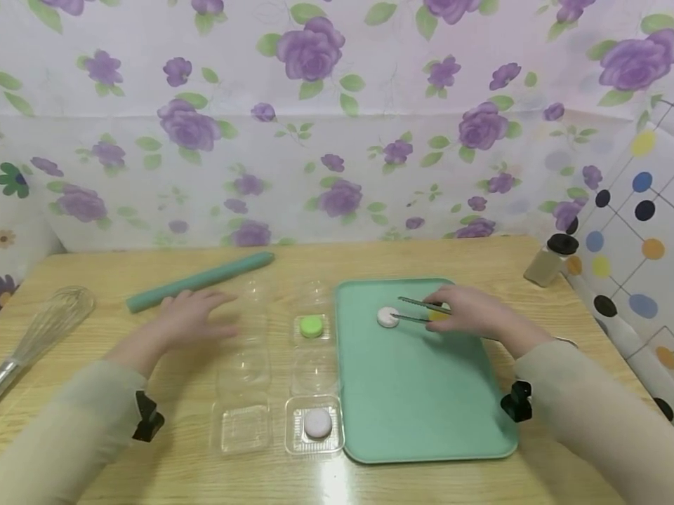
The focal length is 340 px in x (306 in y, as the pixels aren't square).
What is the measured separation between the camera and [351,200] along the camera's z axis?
2.116 feet

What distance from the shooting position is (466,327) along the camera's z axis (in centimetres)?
45.0

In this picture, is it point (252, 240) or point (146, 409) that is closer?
point (146, 409)

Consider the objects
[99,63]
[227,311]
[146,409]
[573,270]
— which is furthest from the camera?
[573,270]

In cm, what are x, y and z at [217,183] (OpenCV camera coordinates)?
(-20.7, -13.2, 59.6)

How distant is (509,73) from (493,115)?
6.5 cm

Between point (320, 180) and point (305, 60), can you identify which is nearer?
point (305, 60)

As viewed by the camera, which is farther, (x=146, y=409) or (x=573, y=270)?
(x=573, y=270)

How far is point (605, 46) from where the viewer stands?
48.9cm

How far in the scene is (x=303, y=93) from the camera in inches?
19.57

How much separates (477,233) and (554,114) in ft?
0.878

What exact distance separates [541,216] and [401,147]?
0.346 meters

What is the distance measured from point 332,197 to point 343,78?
218 millimetres

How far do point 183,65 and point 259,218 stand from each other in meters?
0.293

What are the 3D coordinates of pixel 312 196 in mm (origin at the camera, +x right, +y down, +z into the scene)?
(-46, -114, 632)

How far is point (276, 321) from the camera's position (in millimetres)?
565

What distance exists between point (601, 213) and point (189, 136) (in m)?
0.671

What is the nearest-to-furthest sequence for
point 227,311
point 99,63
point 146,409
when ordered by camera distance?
point 146,409 → point 99,63 → point 227,311

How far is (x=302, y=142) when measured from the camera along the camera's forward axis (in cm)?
55.2

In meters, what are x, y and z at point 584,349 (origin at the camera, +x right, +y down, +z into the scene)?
(0.387, 0.169, 0.541)

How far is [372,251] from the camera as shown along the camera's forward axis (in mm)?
710

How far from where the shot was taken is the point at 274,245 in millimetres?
709

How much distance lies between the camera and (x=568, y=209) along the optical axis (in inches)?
25.35
